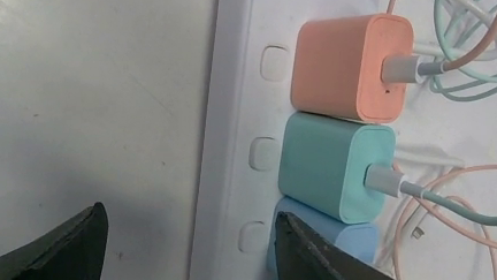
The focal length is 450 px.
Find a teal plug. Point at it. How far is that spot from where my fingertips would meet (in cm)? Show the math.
Where the fingertips would meet: at (189, 219), depth ≈ 14.9 cm
Teal plug: at (328, 153), depth ≈ 19.2 cm
Forward = object depth - fingertip depth = 19.2 - 14.9 = 4.3 cm
Right of the fingertips ≈ 5.7 cm
Down from the fingertips ≈ -2.3 cm
Distance = √(forward² + right² + down²) = √(4.3² + 5.7² + (-2.3)²) = 7.5 cm
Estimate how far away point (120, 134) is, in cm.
21.3
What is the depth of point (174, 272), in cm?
24.4
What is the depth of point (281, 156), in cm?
21.7
